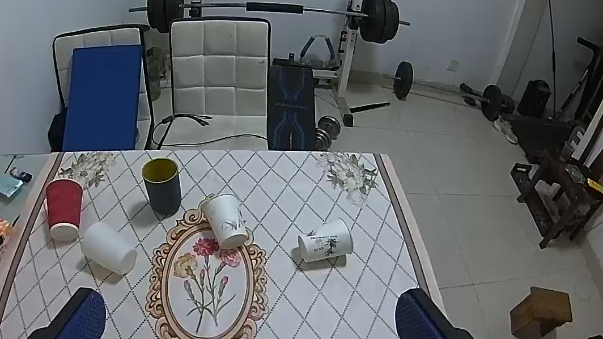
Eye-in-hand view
As the camera sees it, on which side, right or left, is the red paper cup at pixel (63, 208) free to be touched without a sideways swipe also catching the dark green cup at pixel (162, 186)?
(A) right
(B) left
B
If the wrist camera were rolled a half turn about its viewing axis before the shot, which side of the dark green cup at pixel (162, 186) would the red paper cup at pixel (63, 208) appear on, right or left?
(A) right
(B) left
A
